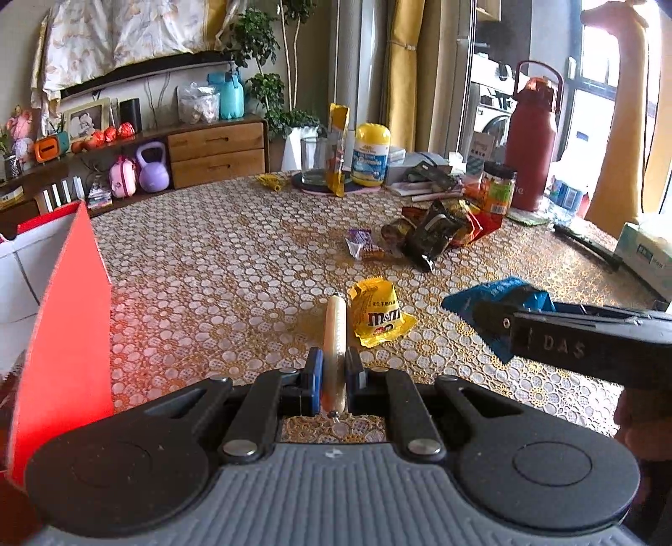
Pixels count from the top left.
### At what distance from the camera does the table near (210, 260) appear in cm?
32.6 centimeters.

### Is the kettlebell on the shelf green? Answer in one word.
Purple.

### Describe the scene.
A gripper reaches over a dining table with a patterned cover, where snack packets, jars and a tall flask are set out. An open red box is on the left, and another hand-held gripper holds a blue packet on the right. Behind the table are a wooden cabinet, a covered TV and a leafy plant.

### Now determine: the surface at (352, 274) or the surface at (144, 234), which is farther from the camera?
The surface at (144, 234).

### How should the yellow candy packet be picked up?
Pinch it gently without crushing it.

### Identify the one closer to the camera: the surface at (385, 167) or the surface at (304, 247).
The surface at (304, 247).

